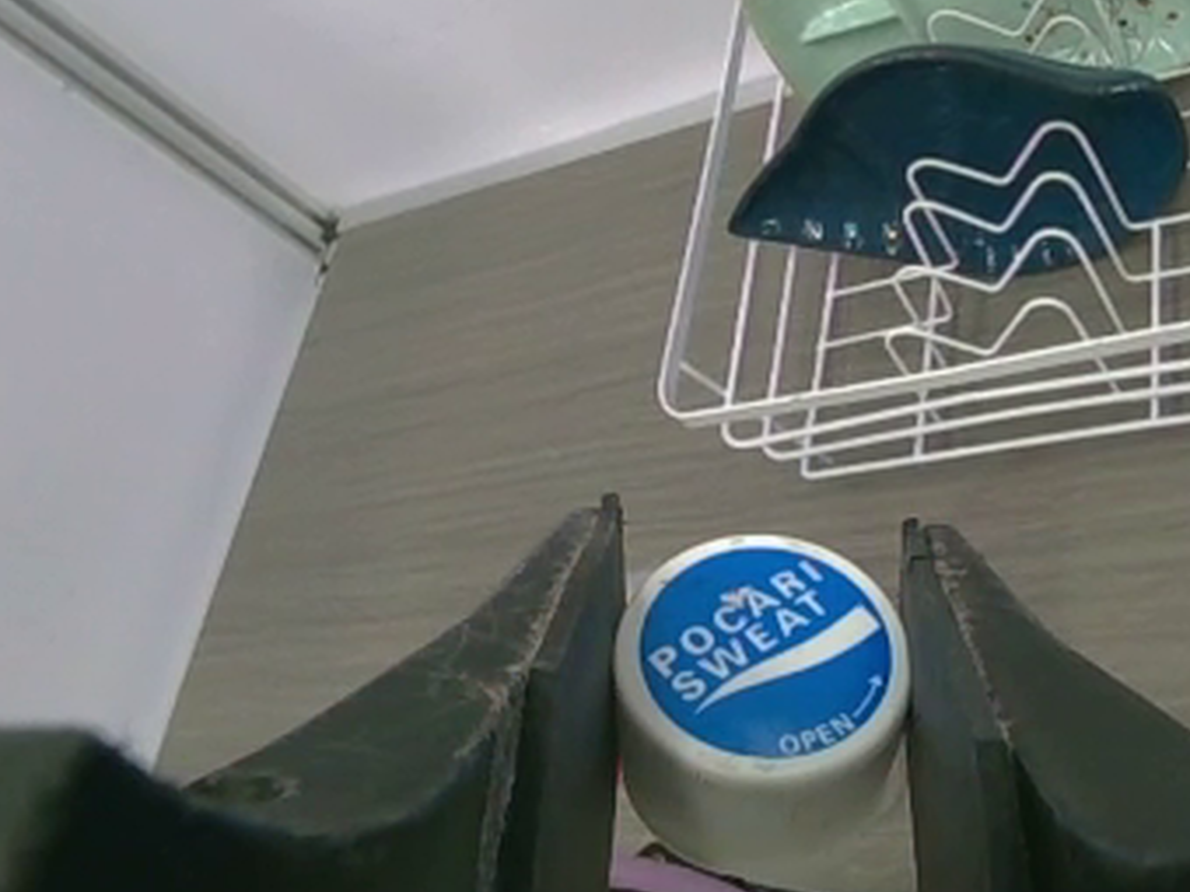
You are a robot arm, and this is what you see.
Width-wise, the white bottle cap comes in at 2.7 centimeters.
The z-distance from the camera to the white bottle cap is 13.0 centimeters.
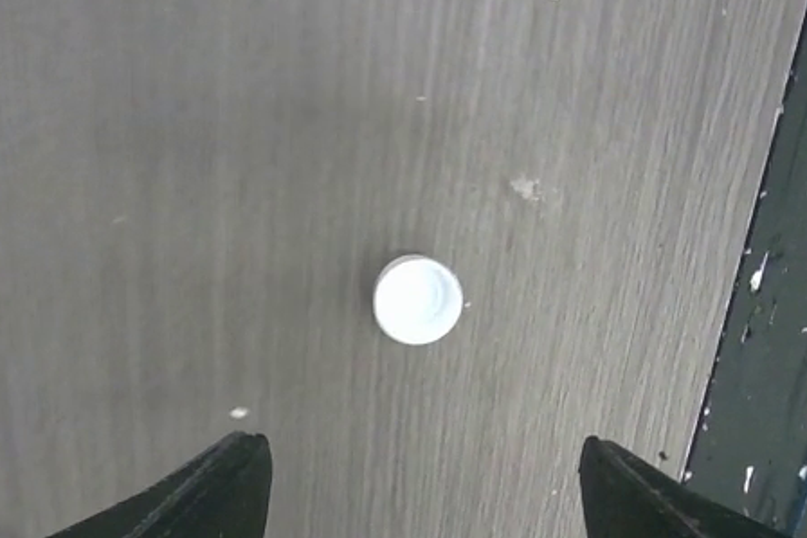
The z-distance from the camera to the white bottle cap located at x=415, y=292 is 25.0 centimeters.
